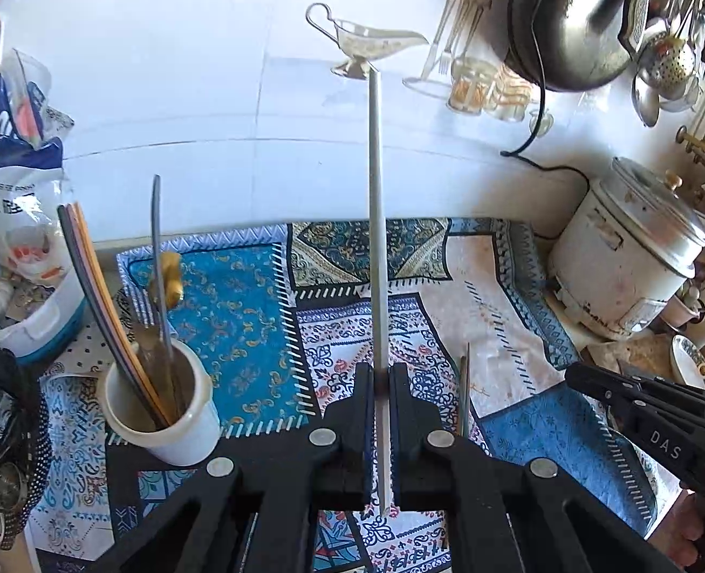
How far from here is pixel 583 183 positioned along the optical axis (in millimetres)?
498

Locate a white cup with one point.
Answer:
(166, 423)

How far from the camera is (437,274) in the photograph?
502 mm

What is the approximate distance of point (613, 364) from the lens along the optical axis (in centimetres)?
41.0

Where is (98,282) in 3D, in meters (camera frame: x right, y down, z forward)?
(-0.195, -0.003, 0.199)

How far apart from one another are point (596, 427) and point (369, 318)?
1.150 ft

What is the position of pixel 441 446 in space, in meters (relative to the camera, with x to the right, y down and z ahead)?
(0.021, 0.040, 0.073)

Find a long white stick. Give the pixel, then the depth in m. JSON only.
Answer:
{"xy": [377, 212], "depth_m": 0.142}

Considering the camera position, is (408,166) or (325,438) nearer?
(325,438)

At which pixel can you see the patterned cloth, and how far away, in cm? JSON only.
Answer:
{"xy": [253, 293], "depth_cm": 40.7}

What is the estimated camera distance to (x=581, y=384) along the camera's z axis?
16.7 centimetres

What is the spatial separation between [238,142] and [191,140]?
5.5 centimetres

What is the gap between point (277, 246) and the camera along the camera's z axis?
1.420 ft

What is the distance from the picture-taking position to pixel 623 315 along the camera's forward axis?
1.334 ft

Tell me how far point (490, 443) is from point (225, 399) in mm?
290

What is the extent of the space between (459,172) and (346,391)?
1.079ft

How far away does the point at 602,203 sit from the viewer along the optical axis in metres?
0.396

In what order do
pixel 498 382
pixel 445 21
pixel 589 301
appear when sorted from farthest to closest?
pixel 589 301
pixel 498 382
pixel 445 21

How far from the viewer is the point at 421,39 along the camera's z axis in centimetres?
28.1

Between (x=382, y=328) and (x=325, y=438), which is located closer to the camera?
(x=325, y=438)
